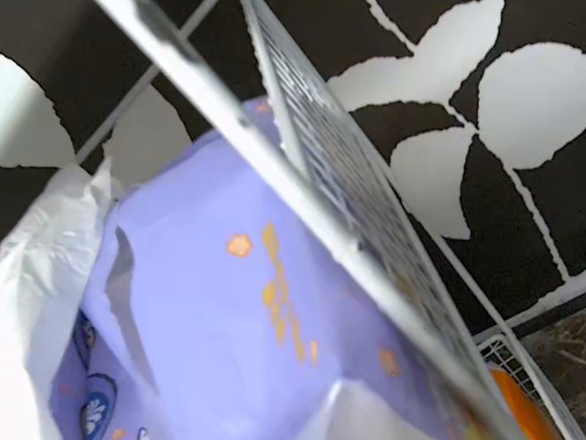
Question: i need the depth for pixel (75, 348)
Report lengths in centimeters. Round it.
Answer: It's 16 cm away.

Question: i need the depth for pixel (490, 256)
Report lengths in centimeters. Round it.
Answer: It's 45 cm away.

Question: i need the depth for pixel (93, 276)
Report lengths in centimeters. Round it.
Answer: It's 16 cm away.

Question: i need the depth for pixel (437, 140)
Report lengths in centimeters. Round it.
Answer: It's 40 cm away.

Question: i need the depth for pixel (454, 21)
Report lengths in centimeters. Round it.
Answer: It's 36 cm away.

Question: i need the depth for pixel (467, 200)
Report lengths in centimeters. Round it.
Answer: It's 42 cm away.

